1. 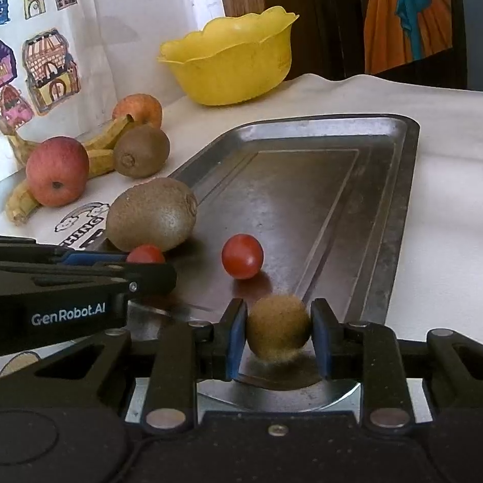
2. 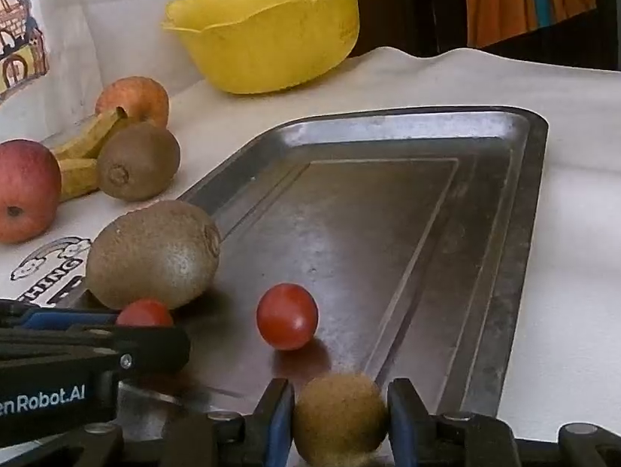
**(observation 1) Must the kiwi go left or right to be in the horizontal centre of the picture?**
right

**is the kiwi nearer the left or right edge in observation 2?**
left

